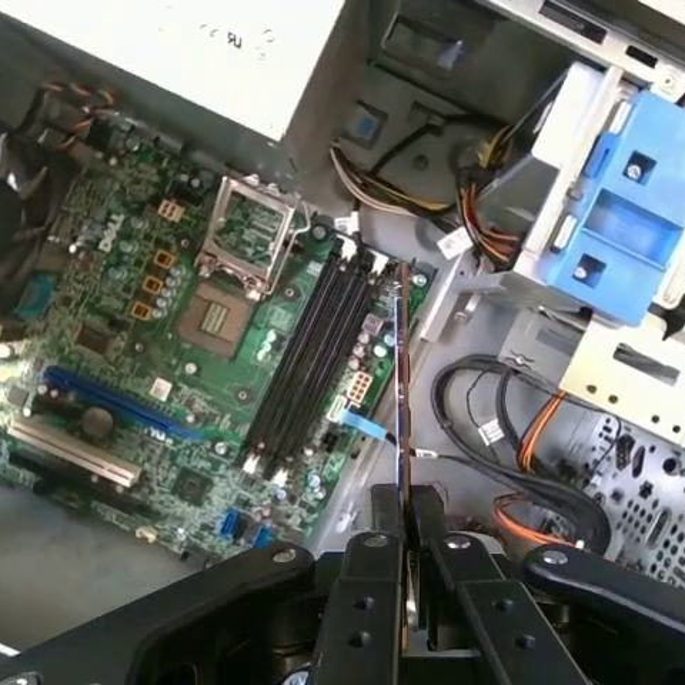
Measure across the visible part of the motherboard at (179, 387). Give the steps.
True size ≈ 24.6 cm
Edges: (123, 528), (262, 186)
Size in the image = √((262 - 123)² + (528 - 186)²) = 369 px
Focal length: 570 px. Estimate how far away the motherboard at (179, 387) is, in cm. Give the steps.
Depth = focal length × true size / size in the image = 570 × 24.6 / 369 = 38.0 cm
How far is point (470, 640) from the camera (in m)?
0.09
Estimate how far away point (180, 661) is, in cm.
8.8
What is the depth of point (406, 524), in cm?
15.3
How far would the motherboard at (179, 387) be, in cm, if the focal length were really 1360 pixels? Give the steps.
Depth = focal length × true size / size in the image = 1360 × 24.6 / 369 = 90.7 cm
